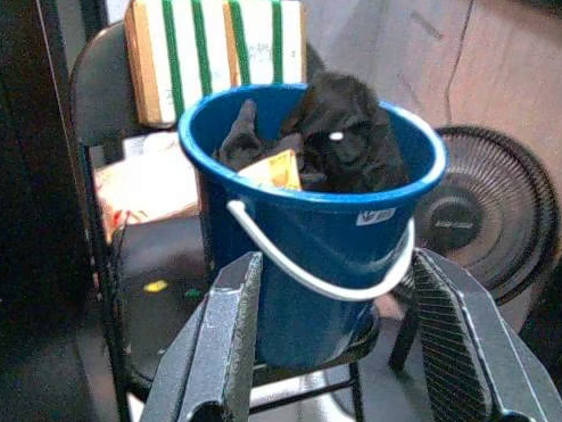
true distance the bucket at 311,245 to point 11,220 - 12 inches
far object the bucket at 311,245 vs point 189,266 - point 189,266
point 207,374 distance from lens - 3 inches
